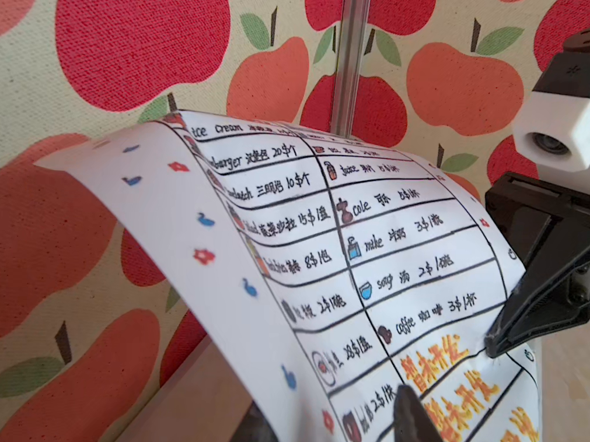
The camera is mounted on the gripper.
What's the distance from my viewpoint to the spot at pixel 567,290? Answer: 193 millimetres
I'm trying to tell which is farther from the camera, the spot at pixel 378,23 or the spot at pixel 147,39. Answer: The spot at pixel 378,23
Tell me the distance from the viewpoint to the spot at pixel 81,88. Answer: 320 millimetres
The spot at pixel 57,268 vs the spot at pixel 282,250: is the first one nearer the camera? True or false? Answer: False
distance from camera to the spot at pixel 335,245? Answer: 154 millimetres
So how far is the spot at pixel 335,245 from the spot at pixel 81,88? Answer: 268 millimetres
